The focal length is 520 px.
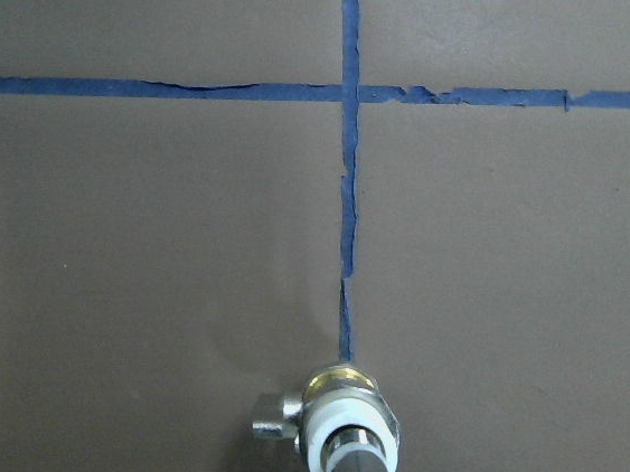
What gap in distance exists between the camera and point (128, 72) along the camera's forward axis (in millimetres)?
294

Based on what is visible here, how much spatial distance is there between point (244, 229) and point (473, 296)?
0.441 ft

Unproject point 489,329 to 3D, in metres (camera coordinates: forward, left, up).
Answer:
(0.290, -0.098, -0.053)

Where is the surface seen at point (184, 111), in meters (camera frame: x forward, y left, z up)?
(0.293, 0.074, 0.070)

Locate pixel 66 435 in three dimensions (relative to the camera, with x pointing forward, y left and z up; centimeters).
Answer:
(28.1, 13.5, -10.9)

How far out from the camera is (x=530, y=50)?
30.0cm

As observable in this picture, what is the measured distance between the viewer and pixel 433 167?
0.295 metres

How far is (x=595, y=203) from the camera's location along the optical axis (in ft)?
0.971

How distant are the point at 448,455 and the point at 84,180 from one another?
0.253 meters

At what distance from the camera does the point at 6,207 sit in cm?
28.7

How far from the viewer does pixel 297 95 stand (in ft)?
0.968

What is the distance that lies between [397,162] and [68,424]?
0.232m

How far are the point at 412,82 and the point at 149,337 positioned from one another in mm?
206

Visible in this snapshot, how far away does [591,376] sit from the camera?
290mm

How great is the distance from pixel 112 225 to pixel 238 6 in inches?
5.65

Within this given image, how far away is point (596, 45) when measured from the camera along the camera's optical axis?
0.301 meters

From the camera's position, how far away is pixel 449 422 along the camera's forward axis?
11.27 inches

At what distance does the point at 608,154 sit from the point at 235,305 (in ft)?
0.756
